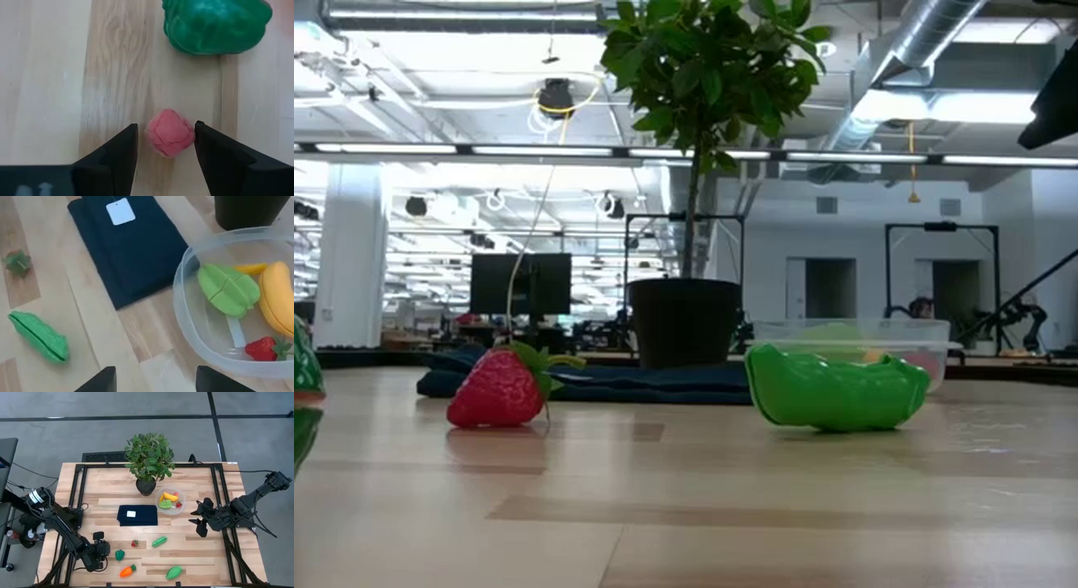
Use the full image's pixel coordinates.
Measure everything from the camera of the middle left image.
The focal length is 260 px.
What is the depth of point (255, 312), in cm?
30.5
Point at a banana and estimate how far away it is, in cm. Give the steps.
Position in the image: (283, 298)
Opposite edges: (267, 268), (292, 337)
Span in the image = sqrt((292 - 267)**2 + (337 - 268)**2) = 73 px
Physical span ~ 8.3 cm
Distance from the camera = focal length * physical span / span in the image = 260 * 8.3 / 73 = 29.6 cm
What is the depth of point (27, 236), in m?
0.421
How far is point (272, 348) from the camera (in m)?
0.254
